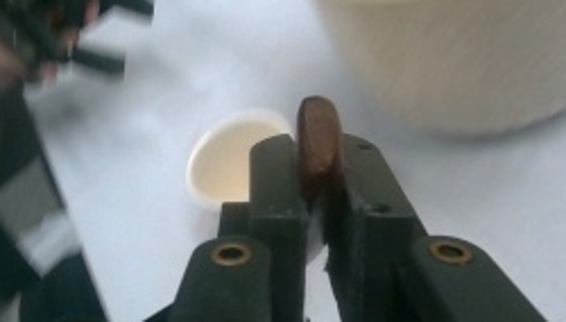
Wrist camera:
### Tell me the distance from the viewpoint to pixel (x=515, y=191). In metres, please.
0.266

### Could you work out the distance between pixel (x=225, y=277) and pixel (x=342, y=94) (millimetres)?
303

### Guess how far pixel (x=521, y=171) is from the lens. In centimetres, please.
27.1

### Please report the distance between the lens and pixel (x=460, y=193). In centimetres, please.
27.8

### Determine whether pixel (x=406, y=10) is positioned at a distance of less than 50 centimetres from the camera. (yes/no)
yes

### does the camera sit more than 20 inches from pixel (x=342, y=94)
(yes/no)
no

